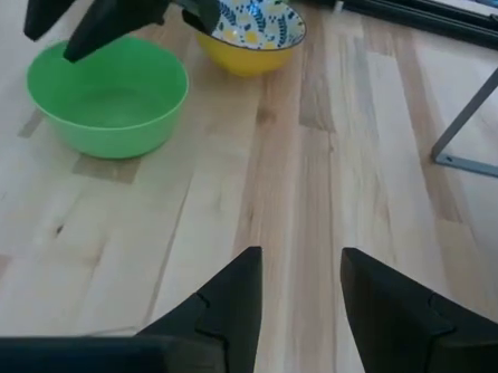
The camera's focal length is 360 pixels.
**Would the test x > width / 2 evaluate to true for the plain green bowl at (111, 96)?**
no

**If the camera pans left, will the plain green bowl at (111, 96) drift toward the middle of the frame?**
yes

